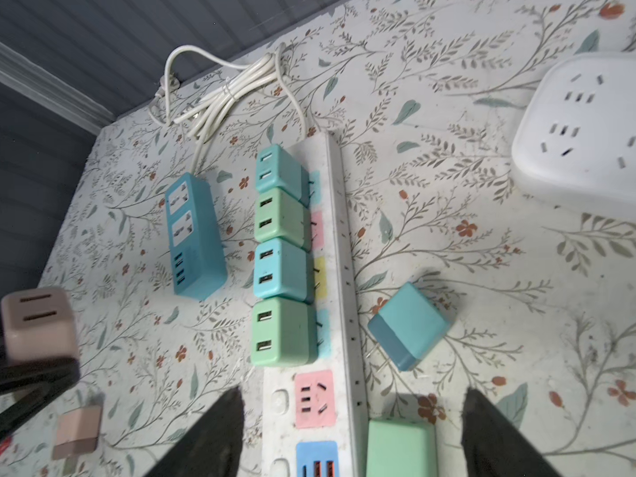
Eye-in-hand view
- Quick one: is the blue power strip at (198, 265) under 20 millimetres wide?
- No
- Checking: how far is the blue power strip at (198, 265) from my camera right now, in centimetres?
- 32.4 centimetres
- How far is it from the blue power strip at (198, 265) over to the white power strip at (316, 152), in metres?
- 0.172 metres
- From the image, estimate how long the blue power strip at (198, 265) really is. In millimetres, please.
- 162 millimetres
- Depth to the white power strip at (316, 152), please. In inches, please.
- 11.7 inches
